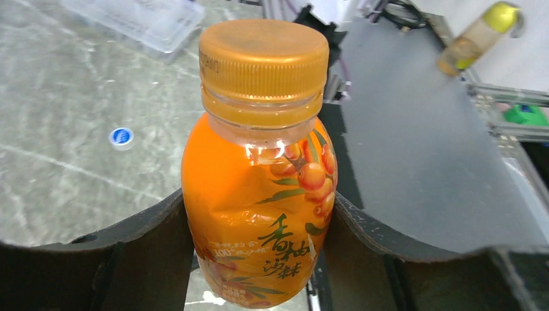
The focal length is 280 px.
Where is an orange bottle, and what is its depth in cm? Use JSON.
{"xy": [259, 164], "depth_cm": 8.8}
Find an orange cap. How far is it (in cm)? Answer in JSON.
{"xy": [263, 55], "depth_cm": 7.2}
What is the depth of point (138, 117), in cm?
43.3
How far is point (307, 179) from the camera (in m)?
0.09
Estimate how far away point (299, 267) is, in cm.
11.6
